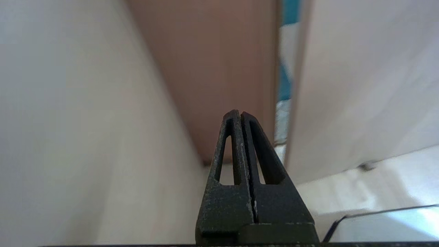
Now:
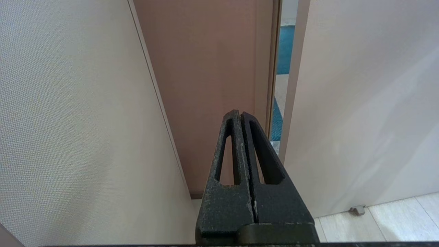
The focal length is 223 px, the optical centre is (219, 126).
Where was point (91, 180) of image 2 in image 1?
[99, 178]
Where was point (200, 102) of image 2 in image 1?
[201, 70]
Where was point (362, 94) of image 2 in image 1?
[377, 49]
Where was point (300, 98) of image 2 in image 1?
[308, 61]
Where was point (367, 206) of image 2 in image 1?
[377, 160]
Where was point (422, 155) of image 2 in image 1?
out of view
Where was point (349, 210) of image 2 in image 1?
[359, 166]
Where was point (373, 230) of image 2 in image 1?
[384, 183]
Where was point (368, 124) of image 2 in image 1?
[382, 81]
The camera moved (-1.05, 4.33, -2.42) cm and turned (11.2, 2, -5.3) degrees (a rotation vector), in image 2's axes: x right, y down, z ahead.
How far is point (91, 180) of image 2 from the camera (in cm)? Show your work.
In image 1: (99, 178)
Lens distortion: small
Without the rotation = (99, 178) rotated by (-11.2, -2, 5.3) degrees = (74, 215)
Parallax in y = 215 - 180 = 35 px
Pixels from centre = 215 - 126 = 89 px
Depth = (focal length * move down - pixels from centre * move ahead) / parallax = (223 * 4.33 - 89 * (-2.42)) / 35 = (965.59 - (-215.38)) / 35 = 1180.97 / 35 = 33.7 cm
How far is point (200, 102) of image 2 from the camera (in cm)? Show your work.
In image 1: (201, 70)
Lens distortion: small
Without the rotation = (201, 70) rotated by (-11.2, -2, 5.3) degrees = (197, 113)
Parallax in y = 113 - 102 = 11 px
Pixels from centre = 113 - 126 = -13 px
Depth = (focal length * move down - pixels from centre * move ahead) / parallax = (223 * 4.33 - (-13) * (-2.42)) / 11 = (965.59 - 31.46) / 11 = 934.13 / 11 = 84.9 cm
